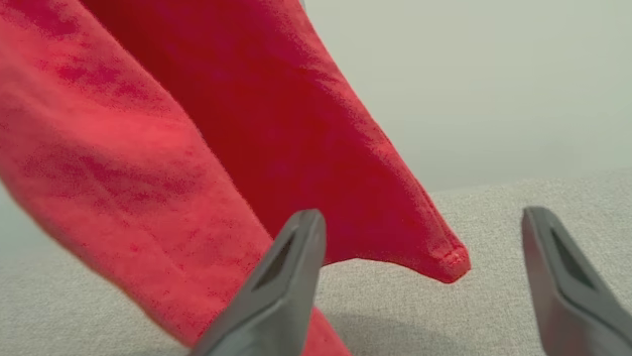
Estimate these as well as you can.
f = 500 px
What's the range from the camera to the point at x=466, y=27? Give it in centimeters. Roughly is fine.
The range from the camera to the point at x=466, y=27 is 73 centimeters.
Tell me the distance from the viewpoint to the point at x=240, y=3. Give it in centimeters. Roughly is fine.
The point at x=240, y=3 appears at a camera distance of 20 centimeters.
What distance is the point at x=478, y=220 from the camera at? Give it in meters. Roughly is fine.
The range from the camera to the point at x=478, y=220 is 0.41 meters.
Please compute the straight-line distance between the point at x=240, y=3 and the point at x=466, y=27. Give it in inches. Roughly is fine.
The point at x=466, y=27 lies at a distance from the point at x=240, y=3 of about 24 inches.
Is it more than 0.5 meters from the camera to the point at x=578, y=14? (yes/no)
Yes
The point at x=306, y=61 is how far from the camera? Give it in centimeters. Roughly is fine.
The point at x=306, y=61 appears at a camera distance of 21 centimeters.
